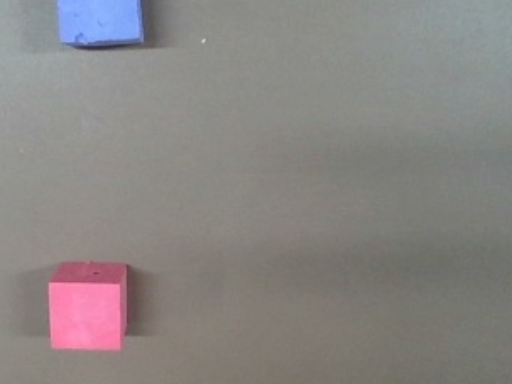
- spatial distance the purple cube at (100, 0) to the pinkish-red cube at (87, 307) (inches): 9.5
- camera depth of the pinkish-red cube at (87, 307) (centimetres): 54.4
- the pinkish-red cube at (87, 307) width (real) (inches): 2.6
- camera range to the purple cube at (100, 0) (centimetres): 49.0
